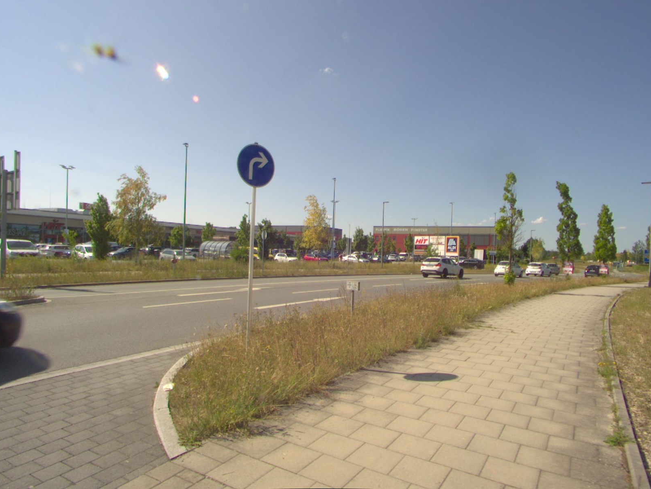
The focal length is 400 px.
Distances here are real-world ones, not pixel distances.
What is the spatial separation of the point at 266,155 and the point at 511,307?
10363mm

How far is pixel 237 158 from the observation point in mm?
5534

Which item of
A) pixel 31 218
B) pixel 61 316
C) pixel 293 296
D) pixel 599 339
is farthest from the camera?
pixel 31 218

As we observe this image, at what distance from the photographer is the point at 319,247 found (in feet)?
127

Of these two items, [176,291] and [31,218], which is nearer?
[176,291]

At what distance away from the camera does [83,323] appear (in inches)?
314

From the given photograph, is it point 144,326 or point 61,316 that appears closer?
point 144,326

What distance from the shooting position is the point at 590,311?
12.3m

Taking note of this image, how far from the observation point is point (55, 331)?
7121 mm

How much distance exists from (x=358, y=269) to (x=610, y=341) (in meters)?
28.6

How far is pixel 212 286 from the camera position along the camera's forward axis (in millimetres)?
16756

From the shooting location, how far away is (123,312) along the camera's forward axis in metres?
9.40

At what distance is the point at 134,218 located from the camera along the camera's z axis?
82.0 ft

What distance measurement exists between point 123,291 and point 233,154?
9.94 meters

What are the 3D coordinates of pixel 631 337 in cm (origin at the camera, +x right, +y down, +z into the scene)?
(595, 174, 782)

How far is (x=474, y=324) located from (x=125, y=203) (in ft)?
75.4

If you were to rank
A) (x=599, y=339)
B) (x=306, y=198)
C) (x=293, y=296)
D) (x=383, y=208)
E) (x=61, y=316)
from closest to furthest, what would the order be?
(x=599, y=339), (x=61, y=316), (x=293, y=296), (x=306, y=198), (x=383, y=208)

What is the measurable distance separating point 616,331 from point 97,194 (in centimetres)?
3156

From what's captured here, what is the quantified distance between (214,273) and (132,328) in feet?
49.7

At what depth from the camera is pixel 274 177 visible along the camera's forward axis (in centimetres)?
594

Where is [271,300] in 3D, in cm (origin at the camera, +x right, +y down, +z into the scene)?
(-177, 172, 1285)

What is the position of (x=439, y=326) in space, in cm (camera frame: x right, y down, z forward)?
(230, 159, 807)

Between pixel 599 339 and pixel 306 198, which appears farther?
pixel 306 198
